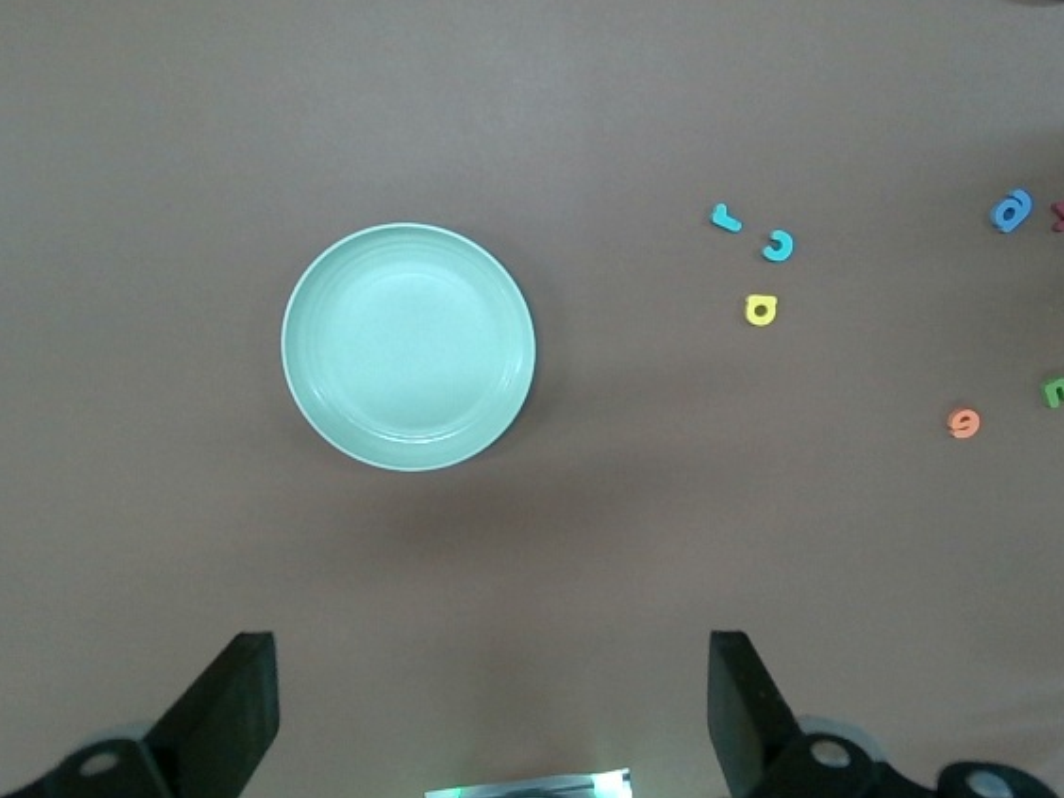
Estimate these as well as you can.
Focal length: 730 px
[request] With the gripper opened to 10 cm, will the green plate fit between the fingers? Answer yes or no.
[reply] no
